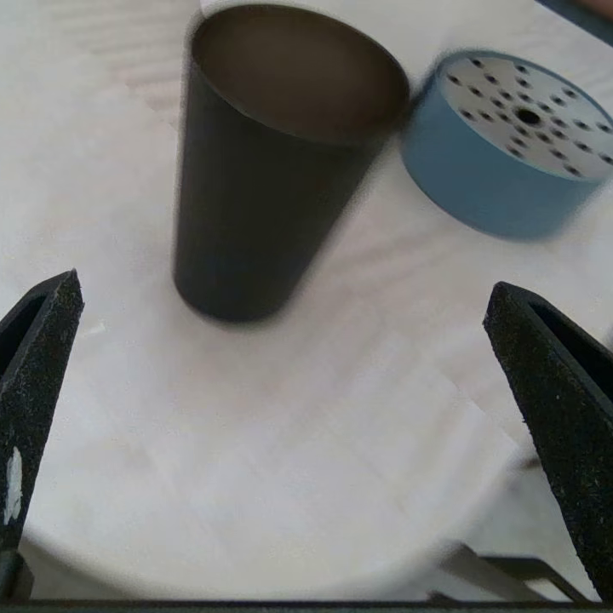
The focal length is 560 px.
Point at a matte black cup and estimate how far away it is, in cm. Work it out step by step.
Location: (296, 90)
Endpoints: (181, 159), (366, 170)
Size in the image = sqrt((366 - 181)**2 + (170 - 159)**2) = 185 px
True size ~ 7.0 cm
Depth = focal length * true size / size in the image = 560 * 7.0 / 185 = 21.2 cm
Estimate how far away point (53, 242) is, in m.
0.282
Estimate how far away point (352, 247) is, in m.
0.321
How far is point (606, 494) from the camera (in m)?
0.089
